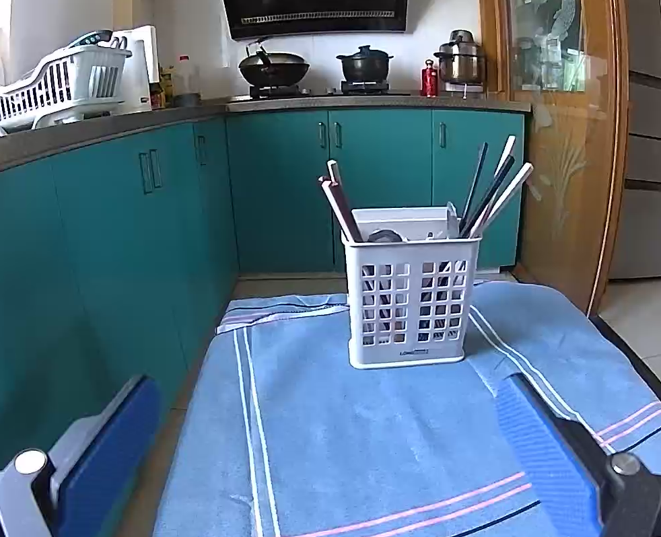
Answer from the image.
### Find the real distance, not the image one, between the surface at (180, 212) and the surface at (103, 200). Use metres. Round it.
roughly 0.42 metres

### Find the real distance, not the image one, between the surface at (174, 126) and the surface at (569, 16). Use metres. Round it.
roughly 1.41 metres

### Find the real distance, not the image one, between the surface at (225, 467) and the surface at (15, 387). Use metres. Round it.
roughly 0.38 metres

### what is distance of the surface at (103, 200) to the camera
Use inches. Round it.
roughly 29 inches

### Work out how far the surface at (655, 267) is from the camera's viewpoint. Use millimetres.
roughly 1631 millimetres

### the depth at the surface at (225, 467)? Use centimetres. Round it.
roughly 34 centimetres

